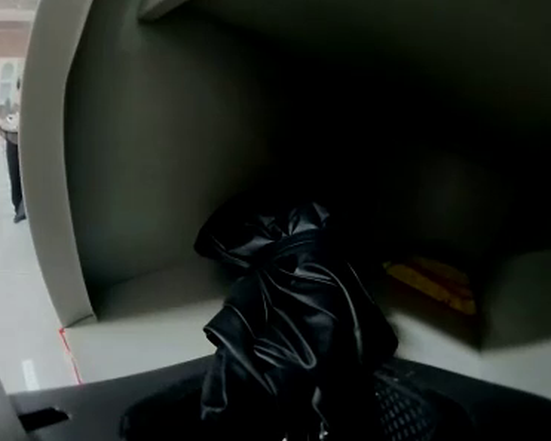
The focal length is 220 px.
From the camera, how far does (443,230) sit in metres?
0.29

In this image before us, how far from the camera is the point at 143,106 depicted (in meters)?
0.12

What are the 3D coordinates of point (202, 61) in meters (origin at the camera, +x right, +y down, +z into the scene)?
(-0.048, -0.100, 0.126)

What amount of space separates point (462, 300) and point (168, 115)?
13.68 inches

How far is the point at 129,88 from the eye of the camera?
0.354ft

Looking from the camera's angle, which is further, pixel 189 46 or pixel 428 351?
pixel 428 351

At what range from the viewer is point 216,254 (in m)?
0.14

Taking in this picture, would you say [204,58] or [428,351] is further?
[428,351]

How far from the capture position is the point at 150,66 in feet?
0.35

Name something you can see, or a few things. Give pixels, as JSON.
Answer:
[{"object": "black folded umbrella", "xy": [288, 300]}]

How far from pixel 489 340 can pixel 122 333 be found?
1.050 feet

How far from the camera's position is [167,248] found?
18.9 cm

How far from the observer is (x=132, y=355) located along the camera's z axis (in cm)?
11.4

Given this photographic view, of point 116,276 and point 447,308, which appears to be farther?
point 447,308

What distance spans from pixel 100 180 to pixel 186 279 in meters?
0.10

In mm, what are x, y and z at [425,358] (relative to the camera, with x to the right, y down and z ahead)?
(128, 119, 147)

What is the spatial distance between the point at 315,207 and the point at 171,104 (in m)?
0.11

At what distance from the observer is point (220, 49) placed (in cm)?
12.8
